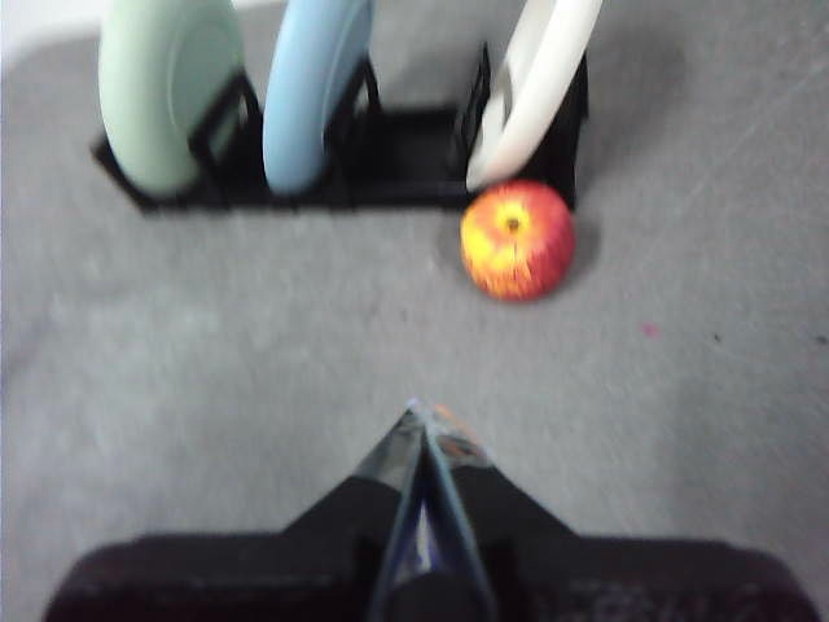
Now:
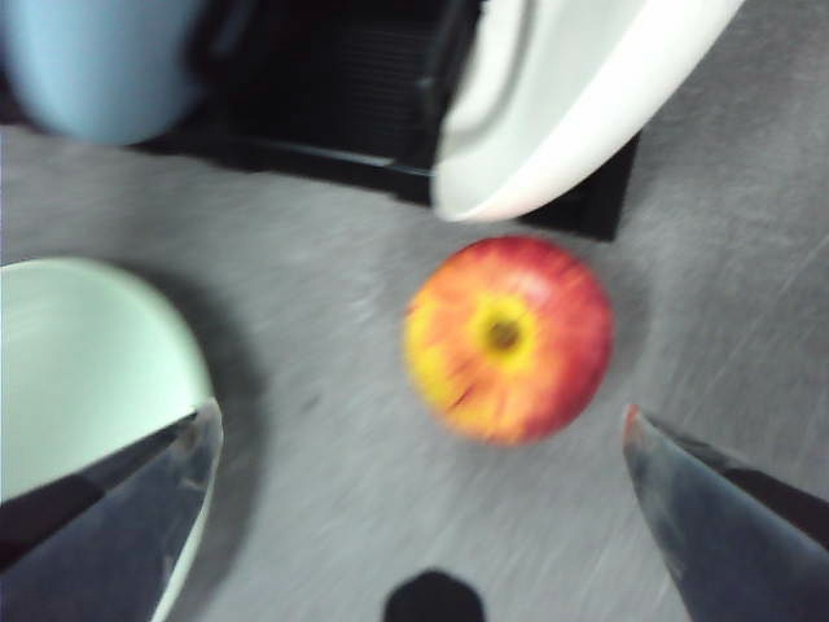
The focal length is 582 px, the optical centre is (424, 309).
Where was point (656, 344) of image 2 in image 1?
[606, 254]
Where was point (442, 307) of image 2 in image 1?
[477, 216]
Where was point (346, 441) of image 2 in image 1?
[426, 331]
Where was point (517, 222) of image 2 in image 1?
hidden
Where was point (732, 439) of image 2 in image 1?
[656, 291]
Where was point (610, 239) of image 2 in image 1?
[572, 207]
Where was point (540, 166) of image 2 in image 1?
[518, 122]
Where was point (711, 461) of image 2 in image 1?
on the gripper
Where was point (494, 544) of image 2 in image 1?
[523, 366]
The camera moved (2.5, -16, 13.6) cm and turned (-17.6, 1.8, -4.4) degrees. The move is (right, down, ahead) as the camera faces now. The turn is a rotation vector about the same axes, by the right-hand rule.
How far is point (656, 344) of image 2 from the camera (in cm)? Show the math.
In image 1: (606, 254)
Lens distortion: small
With the camera's turn undone = (606, 254) rotated by (17.6, -1.8, 4.4) degrees = (610, 79)
Disparity in y = 79 − 344 = -265 px
Pixels from centre = 79 − 309 = -230 px
Depth = (focal length × move down − pixels from centre × move ahead) ÷ disparity = (582 × (-16) − (-230) × 13.6) ÷ (-265) = (-9312 − (-3128)) ÷ (-265) = -6184 ÷ (-265) = 23.3 cm
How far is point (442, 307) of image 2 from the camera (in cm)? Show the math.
In image 1: (477, 216)
Lens distortion: small
With the camera's turn undone = (477, 216) rotated by (17.6, -1.8, 4.4) degrees = (478, 22)
Disparity in y = 22 − 307 = -285 px
Pixels from centre = 22 − 309 = -287 px
Depth = (focal length × move down − pixels from centre × move ahead) ÷ disparity = (582 × (-16) − (-287) × 13.6) ÷ (-285) = (-9312 − (-3903.2)) ÷ (-285) = -5408.8 ÷ (-285) = 19.0 cm
